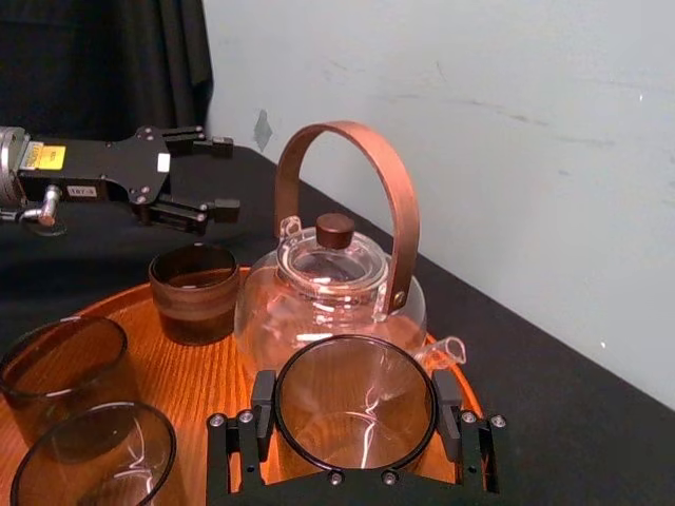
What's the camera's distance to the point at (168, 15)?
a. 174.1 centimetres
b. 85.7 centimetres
b
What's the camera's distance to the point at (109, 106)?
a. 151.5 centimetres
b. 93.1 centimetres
b
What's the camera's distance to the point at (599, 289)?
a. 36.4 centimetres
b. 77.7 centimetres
a
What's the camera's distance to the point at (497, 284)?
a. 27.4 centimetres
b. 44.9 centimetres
b
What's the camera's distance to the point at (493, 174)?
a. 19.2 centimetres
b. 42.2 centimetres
b
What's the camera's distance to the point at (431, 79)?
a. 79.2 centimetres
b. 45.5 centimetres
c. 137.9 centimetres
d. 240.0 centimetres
b
